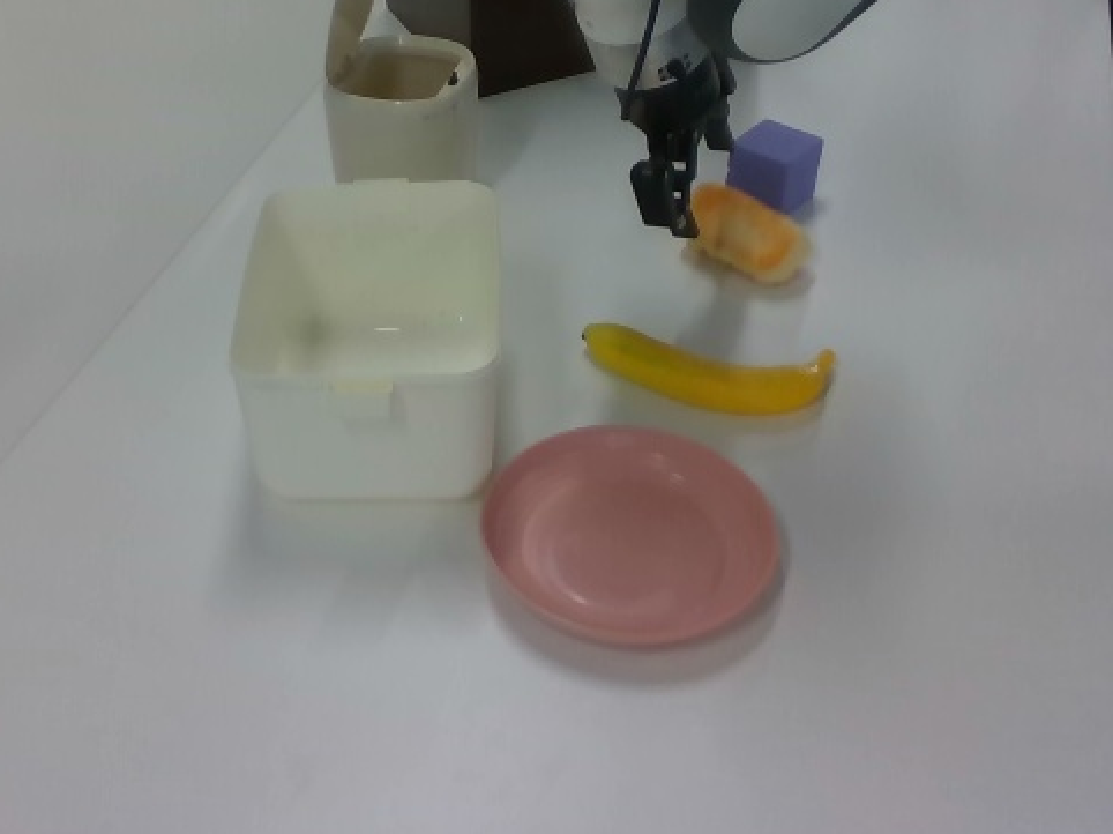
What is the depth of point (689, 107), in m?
1.036
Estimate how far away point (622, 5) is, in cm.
95.4
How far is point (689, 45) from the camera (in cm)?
98.9
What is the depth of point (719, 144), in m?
1.171
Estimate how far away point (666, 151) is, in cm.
106.6
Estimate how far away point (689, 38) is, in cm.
98.6
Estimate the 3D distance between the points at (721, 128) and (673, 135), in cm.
10.8
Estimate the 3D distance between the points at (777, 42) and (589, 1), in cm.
14.6
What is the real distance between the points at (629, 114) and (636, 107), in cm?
1.7
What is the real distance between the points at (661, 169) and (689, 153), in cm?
4.2
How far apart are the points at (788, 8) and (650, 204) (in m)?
0.259
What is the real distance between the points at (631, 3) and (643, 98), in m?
0.103
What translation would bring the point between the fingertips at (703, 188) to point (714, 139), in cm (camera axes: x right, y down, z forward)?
1.2, -4.1, 1.2
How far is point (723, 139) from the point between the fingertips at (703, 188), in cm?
4.5
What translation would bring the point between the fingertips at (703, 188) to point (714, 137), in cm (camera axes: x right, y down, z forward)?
1.2, -4.3, 0.9
